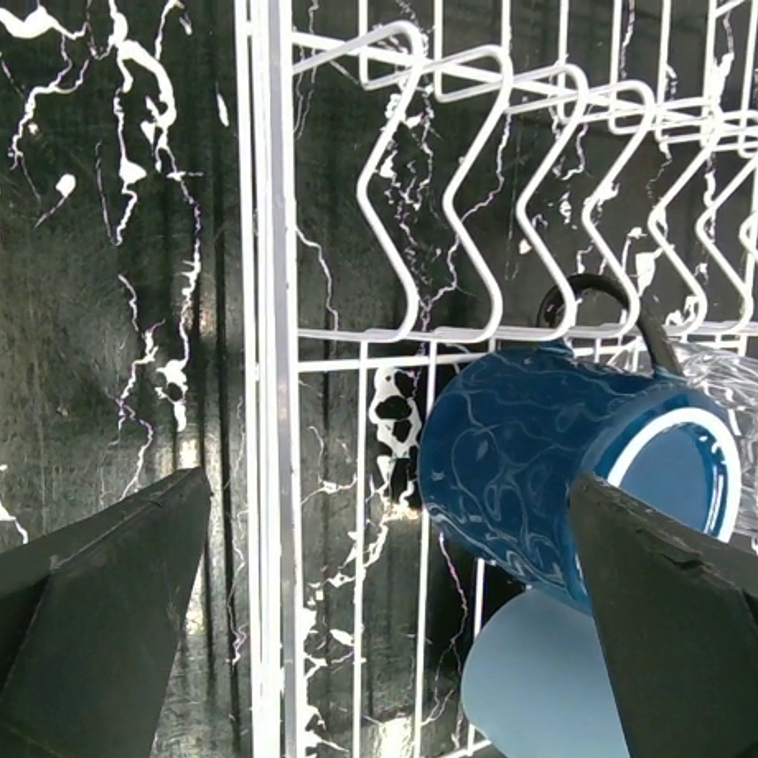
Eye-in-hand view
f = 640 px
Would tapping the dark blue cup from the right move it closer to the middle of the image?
yes

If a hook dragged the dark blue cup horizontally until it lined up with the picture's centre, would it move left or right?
left

